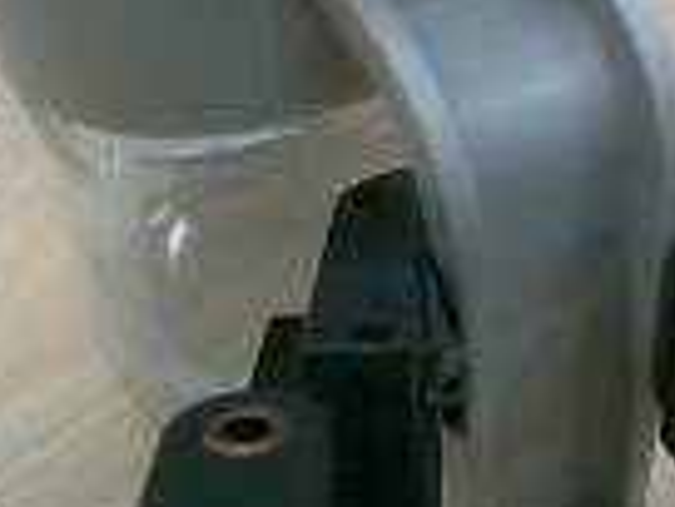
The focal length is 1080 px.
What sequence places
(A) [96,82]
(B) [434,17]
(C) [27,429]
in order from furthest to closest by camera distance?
(C) [27,429]
(A) [96,82]
(B) [434,17]

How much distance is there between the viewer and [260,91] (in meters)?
0.096

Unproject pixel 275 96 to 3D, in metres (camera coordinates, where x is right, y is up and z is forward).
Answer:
(-0.005, 0.014, 0.096)

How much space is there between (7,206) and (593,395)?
0.134 m

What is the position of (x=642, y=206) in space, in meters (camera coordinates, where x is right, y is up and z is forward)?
(0.026, 0.004, 0.088)

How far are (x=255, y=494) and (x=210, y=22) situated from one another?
0.042 metres

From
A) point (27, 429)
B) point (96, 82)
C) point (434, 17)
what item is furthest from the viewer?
point (27, 429)

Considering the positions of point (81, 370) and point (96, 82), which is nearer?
point (96, 82)

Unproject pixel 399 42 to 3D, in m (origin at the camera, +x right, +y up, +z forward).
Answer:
(0.005, 0.016, 0.081)

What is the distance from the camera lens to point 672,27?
22.5 cm

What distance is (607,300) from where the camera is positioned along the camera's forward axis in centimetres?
9.4

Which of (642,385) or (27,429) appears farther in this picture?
(27,429)

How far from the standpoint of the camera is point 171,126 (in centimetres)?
9.8

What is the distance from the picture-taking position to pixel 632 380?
97 mm

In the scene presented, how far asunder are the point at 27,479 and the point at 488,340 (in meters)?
0.097

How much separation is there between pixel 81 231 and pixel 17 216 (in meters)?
0.014

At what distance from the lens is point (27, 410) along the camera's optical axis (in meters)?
0.173

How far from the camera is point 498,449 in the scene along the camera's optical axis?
0.320 feet

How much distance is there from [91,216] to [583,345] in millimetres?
121

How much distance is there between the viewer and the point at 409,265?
3.42 inches

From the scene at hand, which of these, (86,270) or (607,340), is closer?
(607,340)

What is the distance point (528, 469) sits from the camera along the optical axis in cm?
10.2
